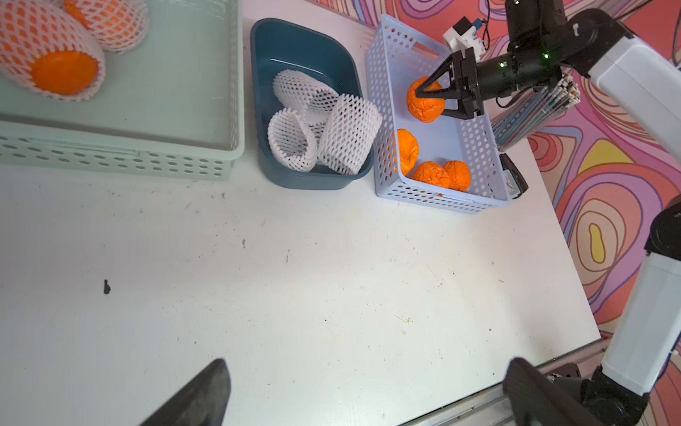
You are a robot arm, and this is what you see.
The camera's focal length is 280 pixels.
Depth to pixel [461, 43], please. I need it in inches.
18.7 inches
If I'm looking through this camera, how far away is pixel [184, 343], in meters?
0.308 meters
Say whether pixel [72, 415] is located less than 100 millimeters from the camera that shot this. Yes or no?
no
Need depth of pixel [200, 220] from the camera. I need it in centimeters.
35.6 centimeters
